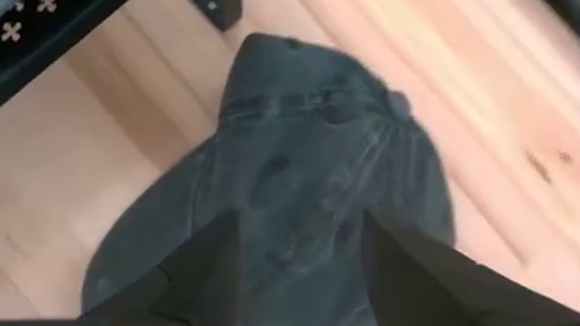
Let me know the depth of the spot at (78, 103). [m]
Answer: Maybe 0.283 m.
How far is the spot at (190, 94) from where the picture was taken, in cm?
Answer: 28.9 cm or so.
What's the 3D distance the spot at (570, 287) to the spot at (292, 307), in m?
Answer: Around 0.195 m, point to point.
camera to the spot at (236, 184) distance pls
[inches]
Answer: Estimated at 8.8 in.
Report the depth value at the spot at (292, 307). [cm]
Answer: Around 23.0 cm.
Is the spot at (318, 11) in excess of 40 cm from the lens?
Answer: no
